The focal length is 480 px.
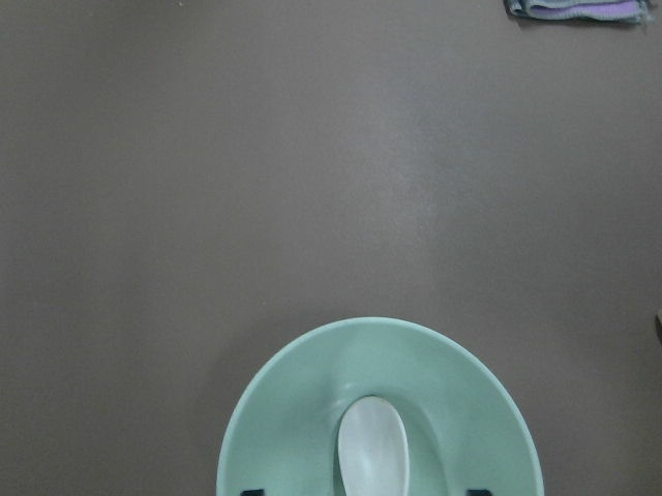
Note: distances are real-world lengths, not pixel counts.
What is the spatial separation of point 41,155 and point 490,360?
0.32 meters

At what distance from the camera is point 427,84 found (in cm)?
36.7

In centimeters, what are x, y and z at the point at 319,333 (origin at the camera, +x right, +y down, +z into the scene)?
(-0.6, 3.8, 22.0)

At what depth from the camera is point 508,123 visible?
13.94 inches

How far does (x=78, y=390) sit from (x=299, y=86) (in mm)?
250

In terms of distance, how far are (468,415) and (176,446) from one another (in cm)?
14.9

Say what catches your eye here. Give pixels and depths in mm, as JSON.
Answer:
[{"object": "scoop", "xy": [375, 455], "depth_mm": 244}, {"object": "bowl", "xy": [280, 413], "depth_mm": 231}]

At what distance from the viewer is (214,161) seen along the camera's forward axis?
1.078 feet

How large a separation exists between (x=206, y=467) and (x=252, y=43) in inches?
11.98

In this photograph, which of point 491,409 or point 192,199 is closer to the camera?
point 491,409

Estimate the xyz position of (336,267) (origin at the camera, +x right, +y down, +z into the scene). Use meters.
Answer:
(0.003, 0.010, 0.298)

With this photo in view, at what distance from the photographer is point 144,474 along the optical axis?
243 mm

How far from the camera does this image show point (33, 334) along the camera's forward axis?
27.2cm

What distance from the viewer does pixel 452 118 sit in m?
0.35

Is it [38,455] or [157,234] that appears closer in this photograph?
[38,455]

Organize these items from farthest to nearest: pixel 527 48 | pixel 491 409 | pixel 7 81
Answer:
pixel 527 48 → pixel 7 81 → pixel 491 409

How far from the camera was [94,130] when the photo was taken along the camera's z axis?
0.34m

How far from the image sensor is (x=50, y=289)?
284 mm
